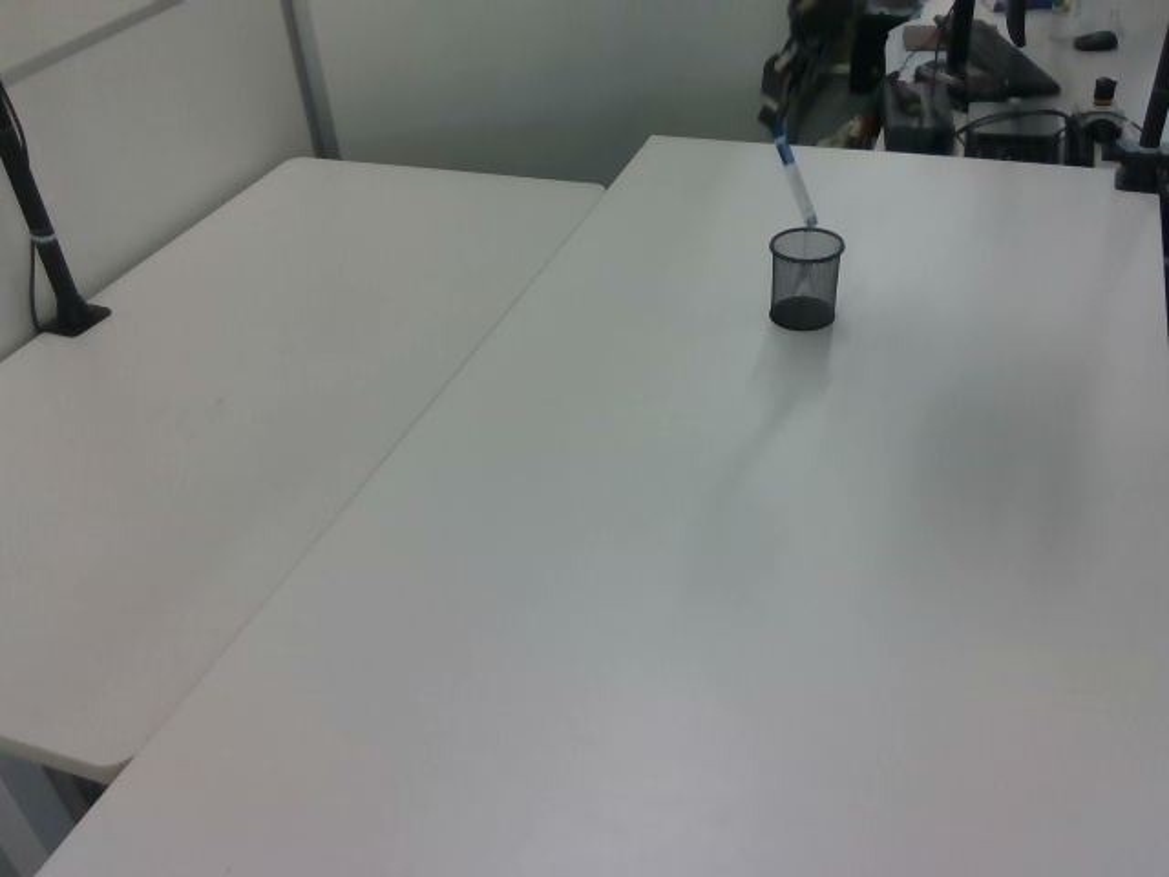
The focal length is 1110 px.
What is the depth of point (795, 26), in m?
1.173
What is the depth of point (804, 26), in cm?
116.5
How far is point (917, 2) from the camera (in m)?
0.993
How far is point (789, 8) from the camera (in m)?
1.178
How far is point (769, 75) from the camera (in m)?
1.197
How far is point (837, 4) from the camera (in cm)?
113.8
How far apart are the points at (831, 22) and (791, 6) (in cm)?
5.0
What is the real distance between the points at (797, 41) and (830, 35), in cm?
3.5
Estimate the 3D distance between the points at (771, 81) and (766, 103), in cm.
5.6
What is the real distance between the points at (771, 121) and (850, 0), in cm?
16.2
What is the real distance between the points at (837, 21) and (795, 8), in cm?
4.8
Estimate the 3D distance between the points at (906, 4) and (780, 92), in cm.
22.7
